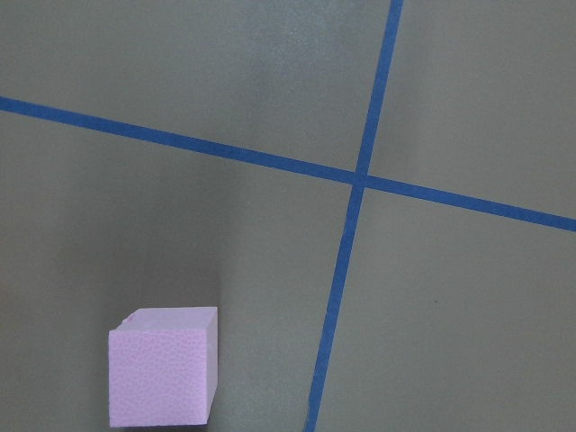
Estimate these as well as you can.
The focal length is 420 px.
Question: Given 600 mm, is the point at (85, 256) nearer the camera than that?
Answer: yes

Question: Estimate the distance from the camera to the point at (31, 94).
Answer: I'd say 315 mm.

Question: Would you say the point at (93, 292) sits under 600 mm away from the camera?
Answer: yes

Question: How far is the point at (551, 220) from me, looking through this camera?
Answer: Estimated at 344 mm.

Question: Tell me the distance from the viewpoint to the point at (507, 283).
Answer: 343 mm from the camera.

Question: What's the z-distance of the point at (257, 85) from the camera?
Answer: It's about 327 mm away.

